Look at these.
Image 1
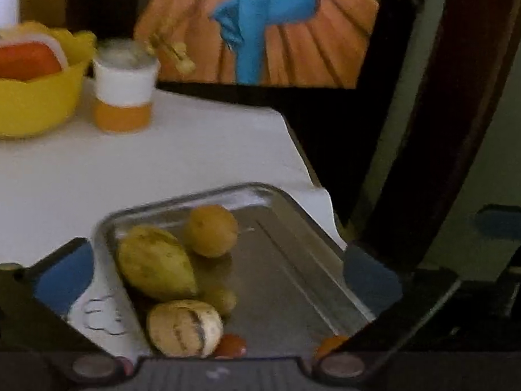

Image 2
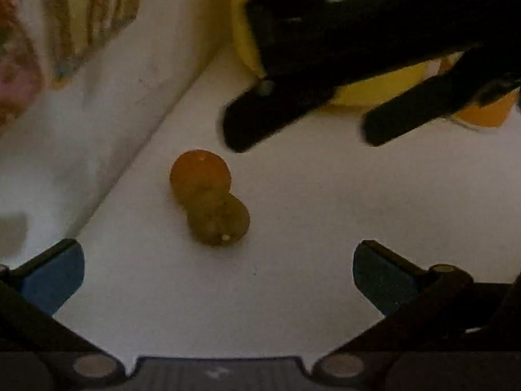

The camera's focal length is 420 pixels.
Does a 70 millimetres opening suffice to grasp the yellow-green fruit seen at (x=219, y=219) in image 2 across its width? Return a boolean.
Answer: True
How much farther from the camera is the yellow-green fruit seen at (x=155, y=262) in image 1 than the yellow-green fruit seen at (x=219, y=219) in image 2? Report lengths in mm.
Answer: 115 millimetres.
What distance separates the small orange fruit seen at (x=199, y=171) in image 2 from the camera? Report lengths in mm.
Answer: About 212 millimetres.
